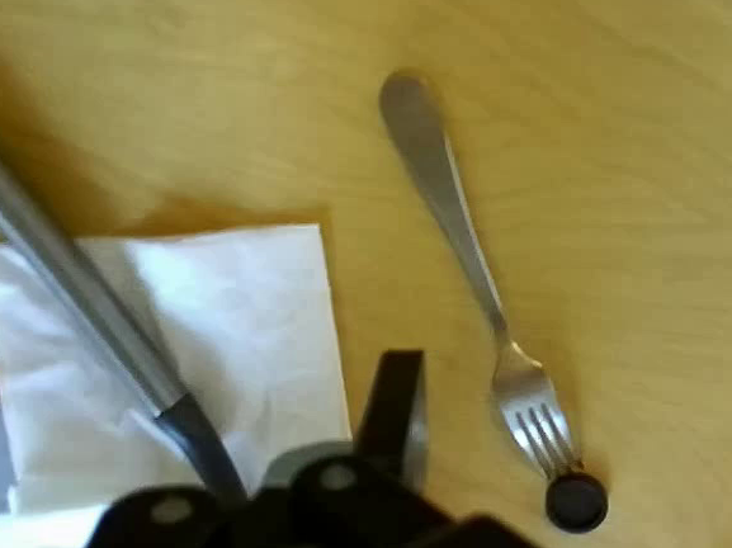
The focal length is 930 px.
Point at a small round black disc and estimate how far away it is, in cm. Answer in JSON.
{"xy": [576, 495], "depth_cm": 46.1}
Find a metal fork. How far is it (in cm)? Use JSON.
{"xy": [525, 393], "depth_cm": 42.9}
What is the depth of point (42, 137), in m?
0.41
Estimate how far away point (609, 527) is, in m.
0.47
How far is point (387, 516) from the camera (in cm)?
10.9
